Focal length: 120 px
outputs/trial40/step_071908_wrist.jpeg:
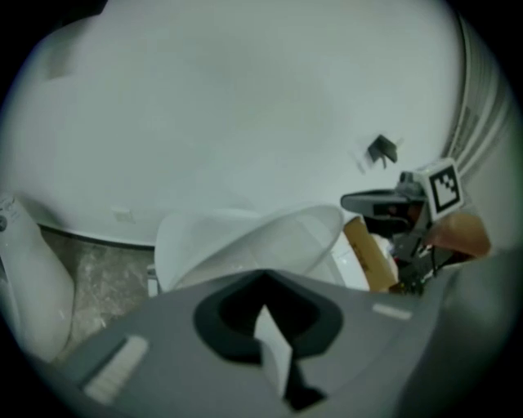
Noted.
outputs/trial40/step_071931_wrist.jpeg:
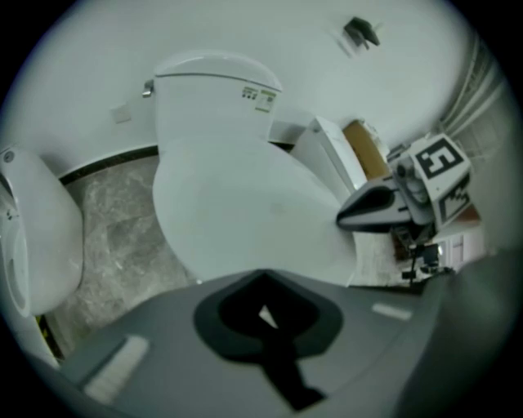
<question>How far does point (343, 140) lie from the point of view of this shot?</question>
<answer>Around 30 inches</answer>
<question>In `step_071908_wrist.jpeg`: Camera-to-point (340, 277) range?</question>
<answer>Around 24 inches</answer>
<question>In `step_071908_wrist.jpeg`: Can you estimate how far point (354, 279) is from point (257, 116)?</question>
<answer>Around 40 inches</answer>
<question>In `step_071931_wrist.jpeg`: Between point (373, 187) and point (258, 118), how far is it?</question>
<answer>Around 16 inches</answer>
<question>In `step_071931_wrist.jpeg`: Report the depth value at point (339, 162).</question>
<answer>Around 24 inches</answer>
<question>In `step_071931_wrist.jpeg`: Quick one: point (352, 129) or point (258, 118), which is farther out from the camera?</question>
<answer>Point (352, 129)</answer>
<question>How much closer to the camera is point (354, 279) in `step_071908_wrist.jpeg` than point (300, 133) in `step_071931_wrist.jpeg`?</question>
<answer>13 inches</answer>
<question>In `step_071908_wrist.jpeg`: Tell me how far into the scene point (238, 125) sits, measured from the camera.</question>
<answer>Around 11 inches</answer>
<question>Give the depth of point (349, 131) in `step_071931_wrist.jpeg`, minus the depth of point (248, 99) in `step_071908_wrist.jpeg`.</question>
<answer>31 inches</answer>
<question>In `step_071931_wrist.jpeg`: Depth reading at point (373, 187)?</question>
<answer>Around 6 inches</answer>
